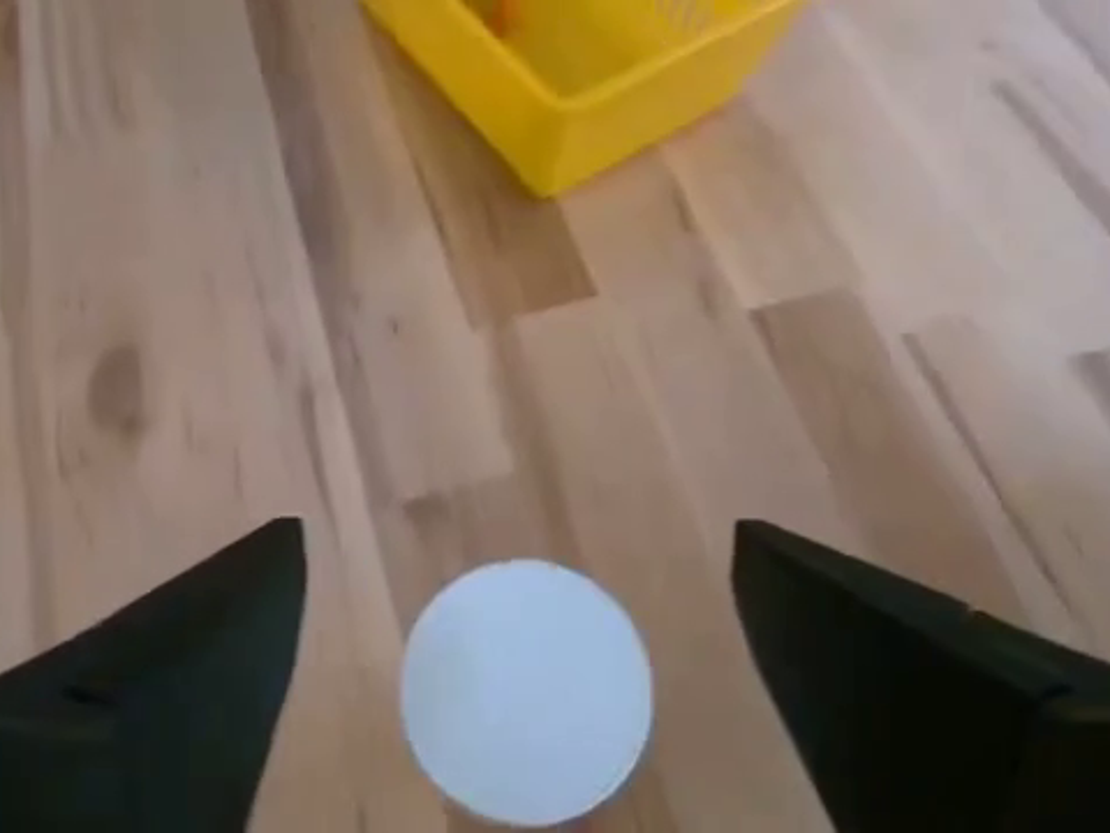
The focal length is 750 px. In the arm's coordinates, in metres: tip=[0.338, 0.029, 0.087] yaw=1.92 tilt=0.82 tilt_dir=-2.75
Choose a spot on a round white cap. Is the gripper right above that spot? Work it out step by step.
Round white cap: at (528, 690)
Where the gripper would land: (529, 597)
Offset right in the image ≈ -0.001 m
Offset up in the image ≈ -0.017 m
Image right, in the arm's axes = (cos(yaw), sin(yaw)) = (cos(1.92), sin(1.92)) = (-0.342, 0.940)
Image up, in the arm's axes = (-sin(yaw), cos(yaw)) = (-0.940, -0.342)
Move = offset right × image right + offset up × image up = -0.001 × (-0.342, 0.940) + (-0.017) × (-0.940, -0.342) = (0.016, 0.005) m
Goal = tip + move = (0.338, 0.029) + (0.016, 0.005) = (0.354, 0.034) m
Distance to move = √(0.016² + 0.005²) = 0.017 m
Lined up (within 0.02 m)? 0.017 < 0.02, so yes
